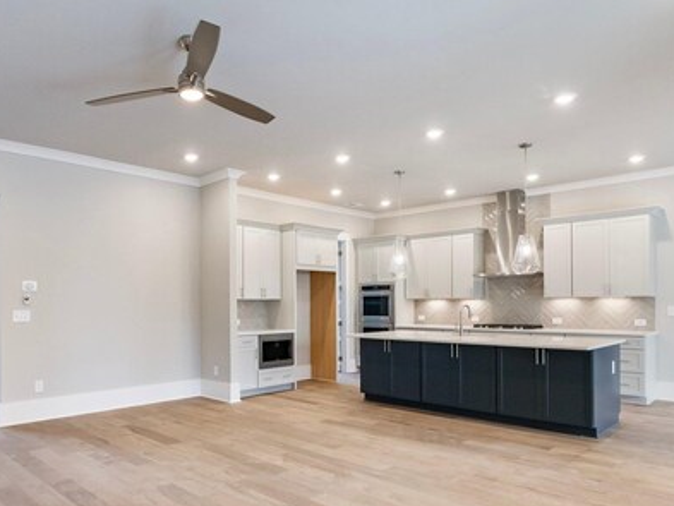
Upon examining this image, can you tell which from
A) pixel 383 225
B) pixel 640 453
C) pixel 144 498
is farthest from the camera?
pixel 383 225

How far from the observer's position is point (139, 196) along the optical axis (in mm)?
6525

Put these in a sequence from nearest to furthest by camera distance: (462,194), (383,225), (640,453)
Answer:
(640,453), (462,194), (383,225)

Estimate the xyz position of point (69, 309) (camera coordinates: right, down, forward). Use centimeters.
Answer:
(-312, 66, 567)

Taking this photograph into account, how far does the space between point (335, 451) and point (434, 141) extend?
11.2 ft

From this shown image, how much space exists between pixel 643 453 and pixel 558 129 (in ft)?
10.3

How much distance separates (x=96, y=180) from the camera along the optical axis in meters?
6.09

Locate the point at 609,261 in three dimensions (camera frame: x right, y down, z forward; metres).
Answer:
(3.58, 0.15, 7.32)

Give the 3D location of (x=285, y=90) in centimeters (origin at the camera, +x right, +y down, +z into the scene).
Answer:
(-44, -131, 433)

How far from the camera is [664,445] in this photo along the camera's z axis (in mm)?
4867

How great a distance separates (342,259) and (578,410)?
17.3ft

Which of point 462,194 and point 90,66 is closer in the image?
point 90,66

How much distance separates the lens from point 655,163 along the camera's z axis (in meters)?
7.14

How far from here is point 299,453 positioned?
14.2ft

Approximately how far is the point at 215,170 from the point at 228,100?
3.41 m

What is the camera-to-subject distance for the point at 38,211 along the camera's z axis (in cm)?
552

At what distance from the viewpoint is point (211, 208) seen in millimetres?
7005

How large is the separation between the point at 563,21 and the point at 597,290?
4.80 metres

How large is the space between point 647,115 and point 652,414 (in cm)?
333

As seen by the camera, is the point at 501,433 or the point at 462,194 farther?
the point at 462,194

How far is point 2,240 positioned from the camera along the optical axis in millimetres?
5210

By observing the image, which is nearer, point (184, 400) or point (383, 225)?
point (184, 400)

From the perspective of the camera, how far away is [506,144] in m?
6.03
